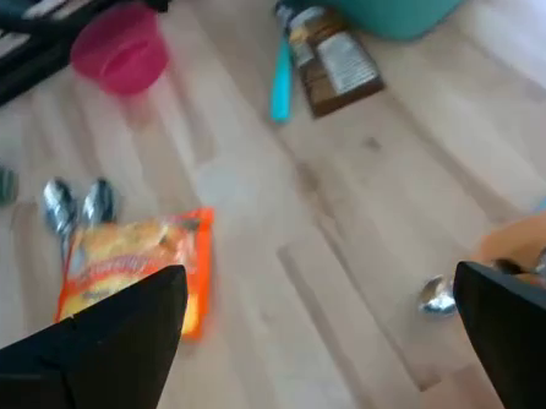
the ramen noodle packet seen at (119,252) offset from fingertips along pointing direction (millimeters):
223
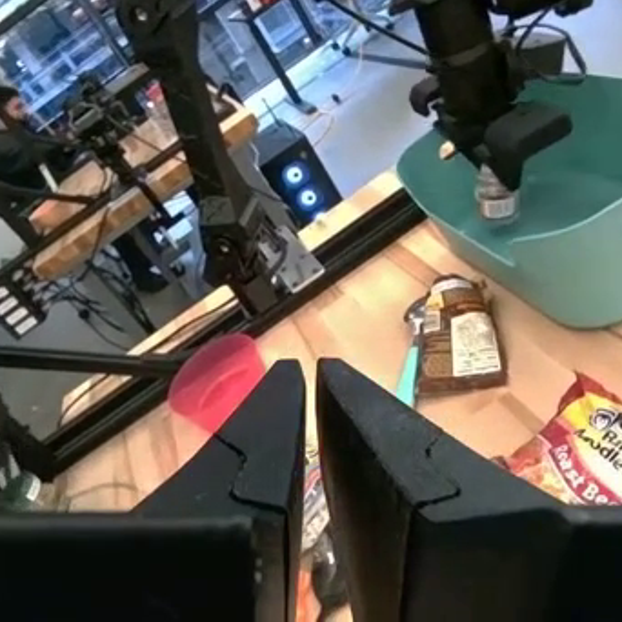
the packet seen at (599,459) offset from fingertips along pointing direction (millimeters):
196
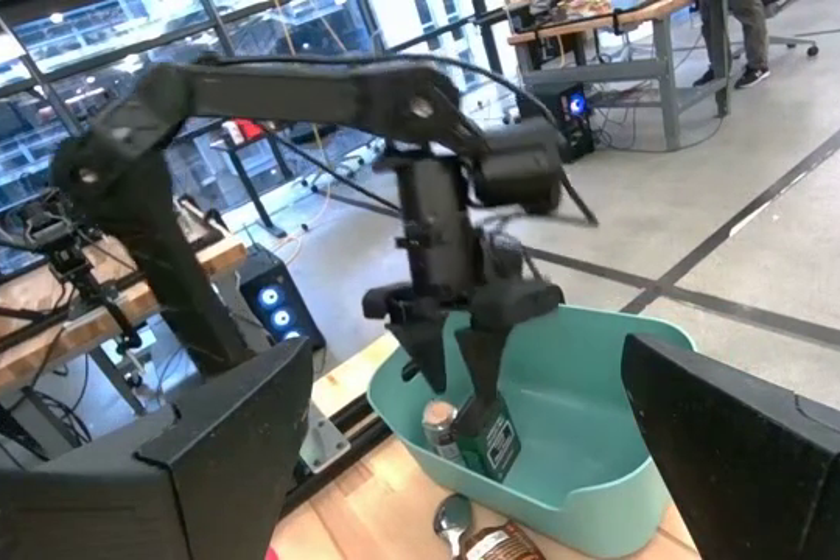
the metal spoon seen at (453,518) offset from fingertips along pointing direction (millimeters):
264
